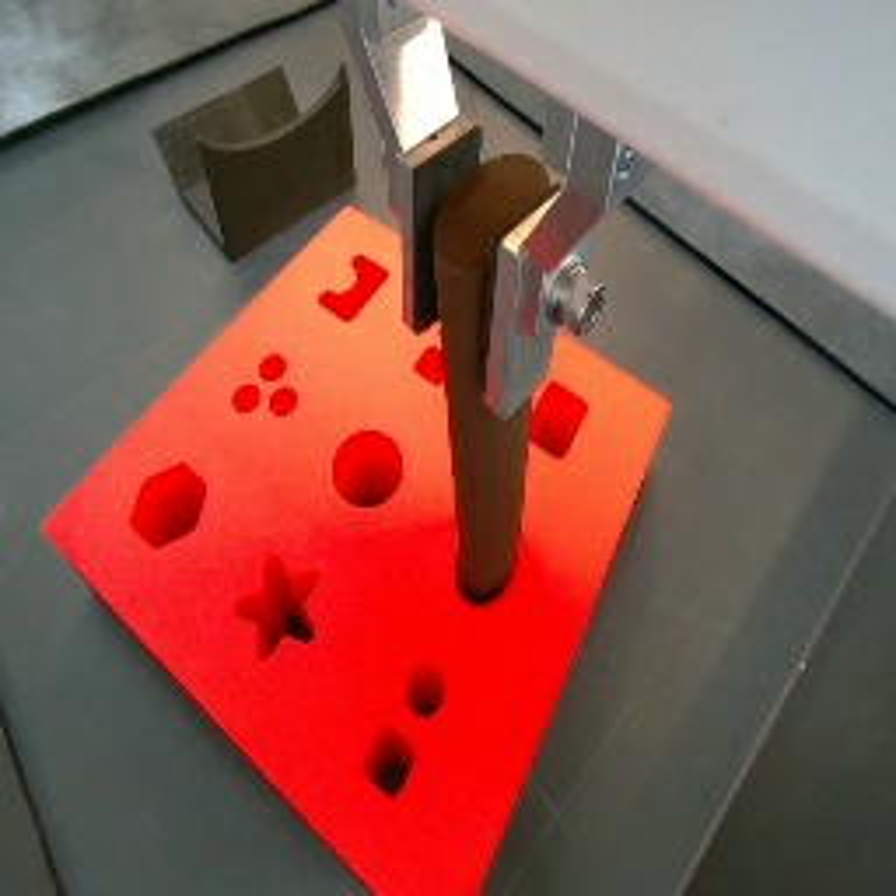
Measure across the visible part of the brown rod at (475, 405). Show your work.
Real size ≈ 14.5 cm
Edge pixels: (461, 585), (495, 159)
Size in the image = √((495 - 461)² + (585 - 159)²) = 427 px
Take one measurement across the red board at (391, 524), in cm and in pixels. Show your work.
Real size ≈ 22.5 cm
Edge pixels: (208, 352), (560, 683)
Size in the image = √((560 - 208)² + (683 - 352)²) = 483 px
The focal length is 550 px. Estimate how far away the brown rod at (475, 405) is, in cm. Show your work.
Distance = focal length × real size / size in the image = 550 × 14.5 / 427 = 18.7 cm
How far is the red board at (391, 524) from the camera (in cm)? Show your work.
Distance = focal length × real size / size in the image = 550 × 22.5 / 483 = 25.6 cm
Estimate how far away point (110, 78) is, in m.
0.50
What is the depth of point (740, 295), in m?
0.41
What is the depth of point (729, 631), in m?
0.29
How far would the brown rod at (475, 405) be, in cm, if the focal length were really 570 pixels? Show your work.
Distance = focal length × real size / size in the image = 570 × 14.5 / 427 = 19.4 cm
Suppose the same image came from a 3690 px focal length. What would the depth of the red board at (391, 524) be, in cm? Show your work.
Distance = focal length × real size / size in the image = 3690 × 22.5 / 483 = 171.9 cm
